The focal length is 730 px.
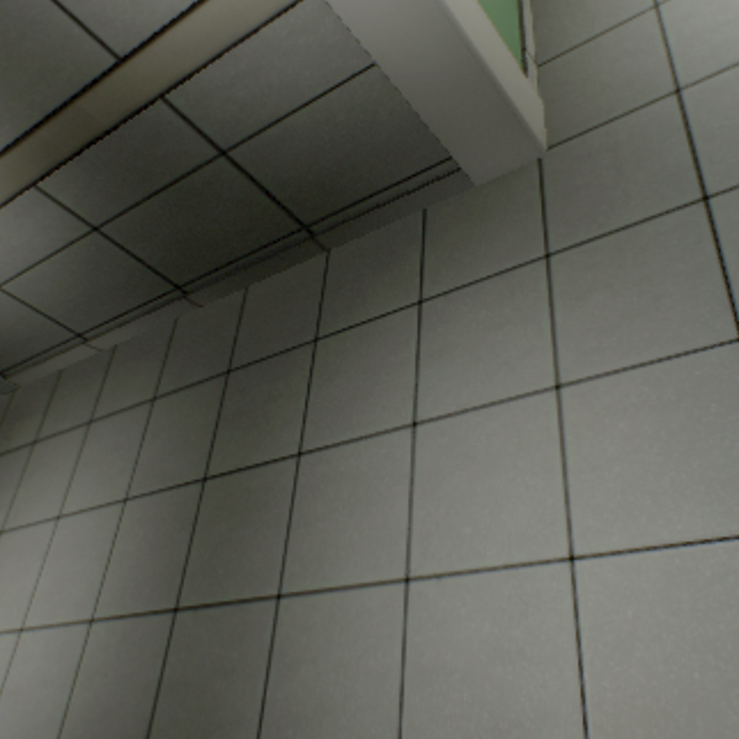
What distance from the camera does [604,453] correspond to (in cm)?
197

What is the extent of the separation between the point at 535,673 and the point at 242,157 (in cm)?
204

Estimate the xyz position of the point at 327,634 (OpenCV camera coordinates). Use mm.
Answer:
(-129, 779, 2246)

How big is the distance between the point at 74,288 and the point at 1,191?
70 centimetres

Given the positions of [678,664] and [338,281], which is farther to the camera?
[338,281]

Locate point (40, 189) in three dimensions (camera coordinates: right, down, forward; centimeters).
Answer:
(-138, -77, 303)

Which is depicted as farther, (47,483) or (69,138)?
(47,483)

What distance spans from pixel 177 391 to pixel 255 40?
1659 mm

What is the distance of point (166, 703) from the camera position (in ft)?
8.25

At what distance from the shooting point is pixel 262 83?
2.49 m

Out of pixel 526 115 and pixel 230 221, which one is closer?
pixel 526 115

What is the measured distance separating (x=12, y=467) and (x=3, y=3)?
8.41 feet

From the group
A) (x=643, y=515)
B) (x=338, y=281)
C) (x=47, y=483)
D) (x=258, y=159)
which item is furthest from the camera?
(x=47, y=483)

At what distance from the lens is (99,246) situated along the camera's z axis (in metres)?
3.32

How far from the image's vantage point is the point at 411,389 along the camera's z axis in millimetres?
2503

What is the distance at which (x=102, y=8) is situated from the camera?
2.29 metres

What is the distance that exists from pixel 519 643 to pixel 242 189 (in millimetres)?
1982

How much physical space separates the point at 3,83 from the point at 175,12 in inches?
30.1

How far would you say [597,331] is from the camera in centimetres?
216

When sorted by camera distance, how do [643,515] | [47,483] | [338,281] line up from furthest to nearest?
[47,483] → [338,281] → [643,515]

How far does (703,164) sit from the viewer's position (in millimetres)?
2200

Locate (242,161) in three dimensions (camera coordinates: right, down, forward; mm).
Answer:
(-499, -819, 2811)

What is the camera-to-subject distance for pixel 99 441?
3609 mm
